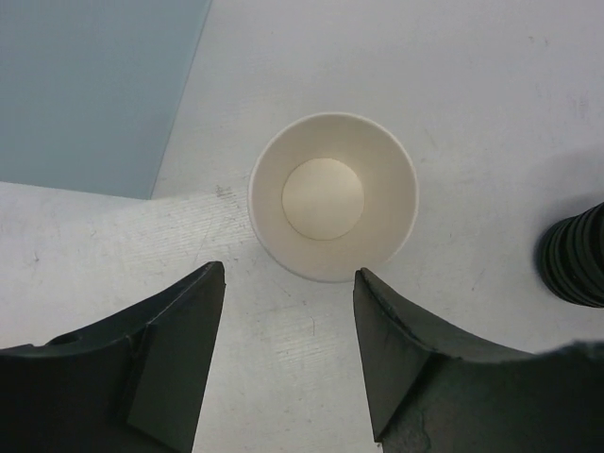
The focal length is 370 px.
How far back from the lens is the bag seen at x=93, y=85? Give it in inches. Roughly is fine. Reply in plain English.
From the viewpoint of this photo, the bag seen at x=93, y=85 is 9 in away.
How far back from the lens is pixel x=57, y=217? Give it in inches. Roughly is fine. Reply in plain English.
From the viewpoint of this photo, pixel x=57, y=217 is 14 in away.
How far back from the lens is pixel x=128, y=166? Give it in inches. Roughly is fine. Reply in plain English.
From the viewpoint of this photo, pixel x=128, y=166 is 12 in away.
